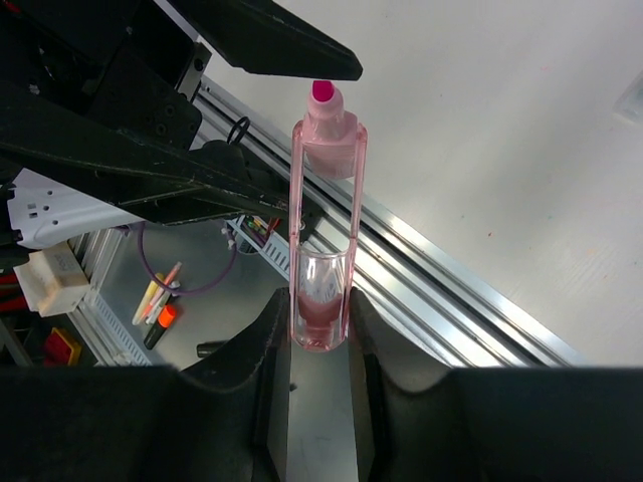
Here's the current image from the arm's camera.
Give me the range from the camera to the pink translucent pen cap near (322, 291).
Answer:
approx. 14.2 cm
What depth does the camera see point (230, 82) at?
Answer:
approx. 62.6 cm
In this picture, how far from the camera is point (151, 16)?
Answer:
approx. 17.0 cm
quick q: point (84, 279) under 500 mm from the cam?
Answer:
no
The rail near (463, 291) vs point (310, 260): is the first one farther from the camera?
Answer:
yes
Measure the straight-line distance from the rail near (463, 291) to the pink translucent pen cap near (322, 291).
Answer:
approx. 36.2 cm
